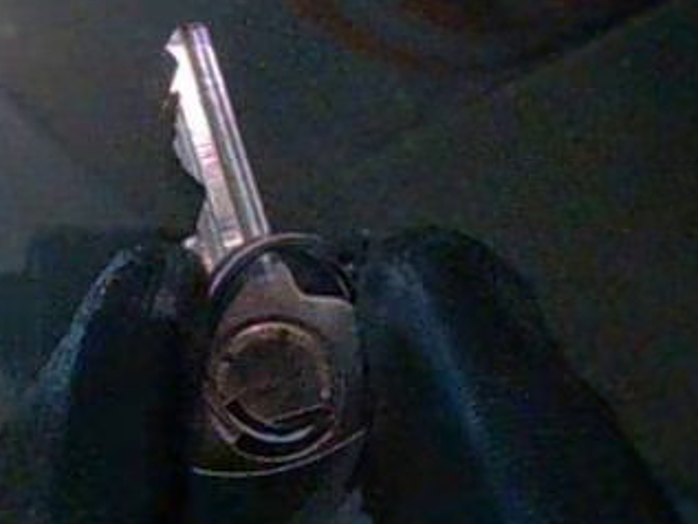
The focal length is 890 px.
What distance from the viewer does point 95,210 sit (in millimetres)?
122

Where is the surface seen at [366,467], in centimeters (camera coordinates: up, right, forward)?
(-2.0, 0.1, 9.2)

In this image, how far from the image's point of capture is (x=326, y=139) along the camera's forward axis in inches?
4.94

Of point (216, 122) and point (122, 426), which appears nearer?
point (122, 426)

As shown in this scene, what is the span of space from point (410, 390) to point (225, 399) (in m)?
0.027

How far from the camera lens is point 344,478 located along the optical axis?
106 millimetres

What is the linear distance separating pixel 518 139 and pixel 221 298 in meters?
0.052

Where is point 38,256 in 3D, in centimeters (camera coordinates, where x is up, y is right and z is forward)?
(0.1, -4.4, 12.1)

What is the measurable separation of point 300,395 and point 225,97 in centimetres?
4.0

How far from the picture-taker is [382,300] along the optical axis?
86 millimetres

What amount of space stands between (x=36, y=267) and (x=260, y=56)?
44 mm

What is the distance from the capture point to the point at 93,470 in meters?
0.066

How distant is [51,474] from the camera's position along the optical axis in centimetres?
6.4

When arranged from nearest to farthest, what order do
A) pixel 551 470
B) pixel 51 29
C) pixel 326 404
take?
pixel 551 470
pixel 326 404
pixel 51 29

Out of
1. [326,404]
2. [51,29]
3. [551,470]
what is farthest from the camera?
[51,29]

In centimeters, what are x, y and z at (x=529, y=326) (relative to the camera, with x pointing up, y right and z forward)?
(-0.6, 1.6, 8.4)

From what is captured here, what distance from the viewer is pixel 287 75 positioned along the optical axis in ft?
0.413

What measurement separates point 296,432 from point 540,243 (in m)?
0.046

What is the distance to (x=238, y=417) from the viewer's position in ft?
0.320

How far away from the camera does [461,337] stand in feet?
0.253

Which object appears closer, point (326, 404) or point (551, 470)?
point (551, 470)

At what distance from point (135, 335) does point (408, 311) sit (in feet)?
0.080

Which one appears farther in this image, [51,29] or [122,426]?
[51,29]
